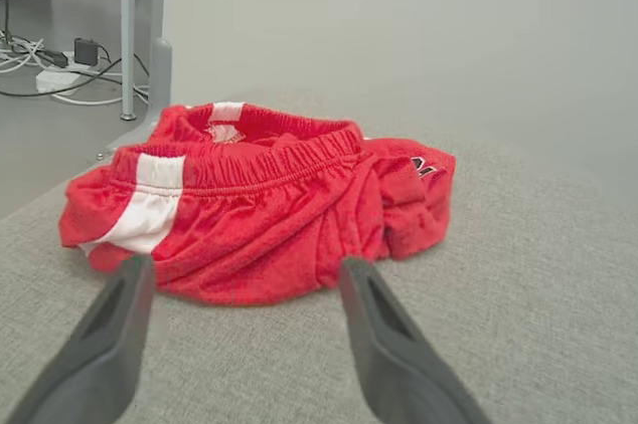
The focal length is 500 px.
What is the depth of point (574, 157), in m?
0.683
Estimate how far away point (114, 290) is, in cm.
9.4
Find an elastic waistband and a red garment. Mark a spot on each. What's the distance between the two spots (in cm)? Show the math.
Elastic waistband: pixel (225, 168), depth ≈ 22.5 cm
Red garment: pixel (257, 193), depth ≈ 22.9 cm
Offset in the image plane ≈ 1.8 cm
Depth offset = 22.9 − 22.5 = 0.4 cm
Straight-line distance = √(offset in the image plane² + depth offset²) = √(1.8² + 0.4²) = 1.8 cm
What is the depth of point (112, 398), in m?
0.081
